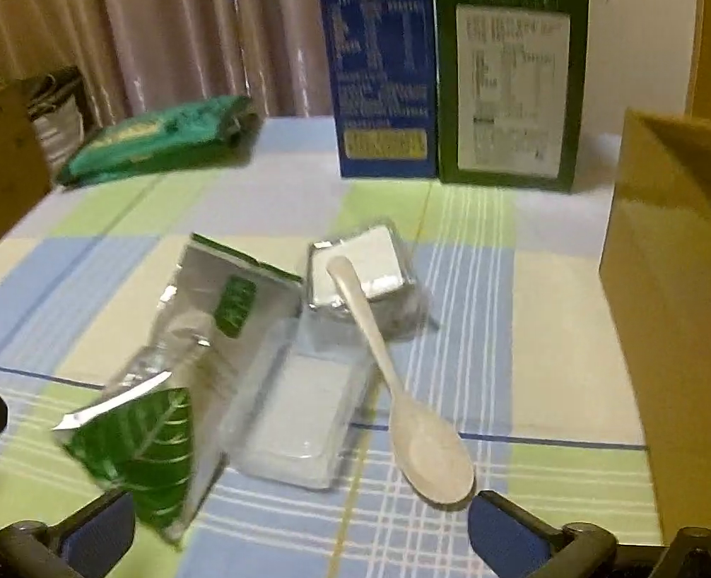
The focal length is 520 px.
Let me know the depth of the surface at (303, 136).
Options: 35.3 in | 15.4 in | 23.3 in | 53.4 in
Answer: 23.3 in
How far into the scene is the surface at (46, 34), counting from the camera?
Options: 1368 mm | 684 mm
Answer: 1368 mm
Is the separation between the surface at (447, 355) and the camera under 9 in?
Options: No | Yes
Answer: No
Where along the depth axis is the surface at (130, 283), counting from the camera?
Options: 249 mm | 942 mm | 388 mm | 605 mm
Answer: 388 mm
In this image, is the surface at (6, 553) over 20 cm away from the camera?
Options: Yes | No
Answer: No
